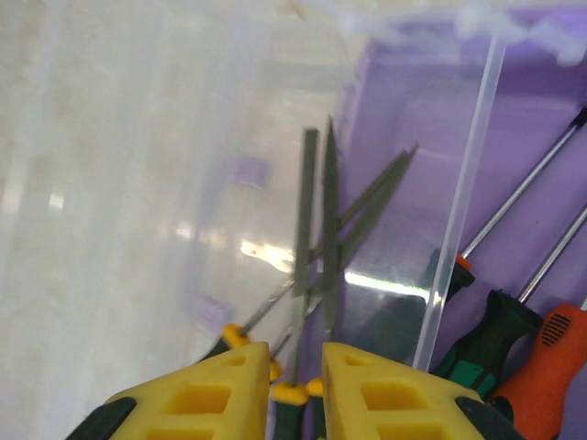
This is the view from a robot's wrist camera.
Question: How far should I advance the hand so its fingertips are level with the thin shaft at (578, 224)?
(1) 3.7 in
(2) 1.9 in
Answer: 1

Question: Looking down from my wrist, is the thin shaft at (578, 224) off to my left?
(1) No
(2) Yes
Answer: 1

